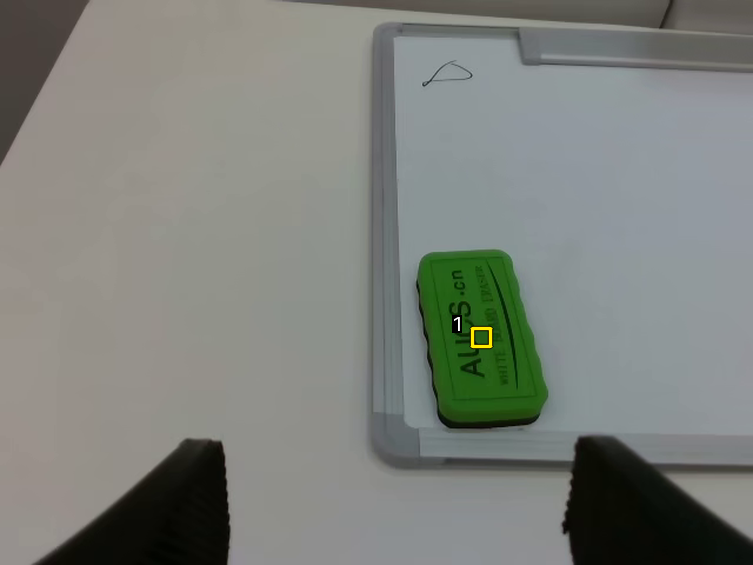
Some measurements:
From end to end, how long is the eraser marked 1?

It measures roughly 12.0 centimetres.

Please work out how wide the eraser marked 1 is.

I'd put it at 6.7 centimetres.

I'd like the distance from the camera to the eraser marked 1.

Maybe 36.3 centimetres.

